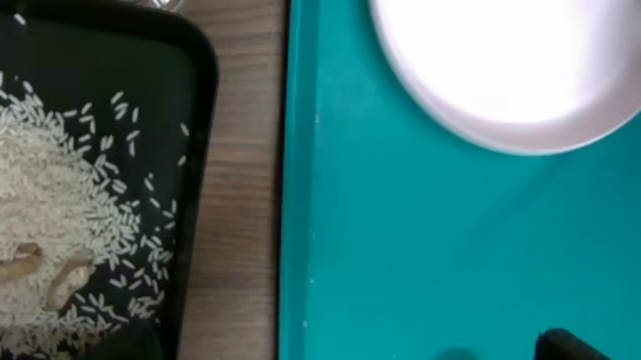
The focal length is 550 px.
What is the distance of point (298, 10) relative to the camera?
0.880 feet

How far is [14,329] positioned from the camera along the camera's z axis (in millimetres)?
273

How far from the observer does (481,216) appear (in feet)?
1.020

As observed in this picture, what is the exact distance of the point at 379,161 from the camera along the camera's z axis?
0.296m

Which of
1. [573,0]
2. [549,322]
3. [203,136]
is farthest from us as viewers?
[549,322]

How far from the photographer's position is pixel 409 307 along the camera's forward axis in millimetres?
310

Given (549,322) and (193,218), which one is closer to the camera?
(193,218)

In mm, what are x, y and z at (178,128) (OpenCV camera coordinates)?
(-70, -26, 274)

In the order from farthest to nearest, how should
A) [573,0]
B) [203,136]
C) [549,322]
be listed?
[549,322] > [573,0] > [203,136]

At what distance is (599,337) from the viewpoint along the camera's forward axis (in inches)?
13.25

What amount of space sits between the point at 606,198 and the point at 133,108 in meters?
0.277

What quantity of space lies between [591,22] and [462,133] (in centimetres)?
10.5

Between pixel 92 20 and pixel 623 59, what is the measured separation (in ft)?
0.956

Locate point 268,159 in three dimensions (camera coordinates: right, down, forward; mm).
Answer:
(-27, -11, 287)

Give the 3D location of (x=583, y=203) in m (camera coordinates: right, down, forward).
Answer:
(0.160, 0.014, 0.322)

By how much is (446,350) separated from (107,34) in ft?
0.819

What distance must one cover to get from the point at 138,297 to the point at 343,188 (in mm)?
119

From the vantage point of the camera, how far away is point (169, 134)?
273 millimetres

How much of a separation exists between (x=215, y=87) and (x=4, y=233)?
0.395 ft

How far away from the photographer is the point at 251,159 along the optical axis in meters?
0.285

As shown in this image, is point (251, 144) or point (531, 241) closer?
point (251, 144)

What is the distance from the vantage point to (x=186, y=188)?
0.278m

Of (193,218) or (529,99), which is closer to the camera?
(193,218)
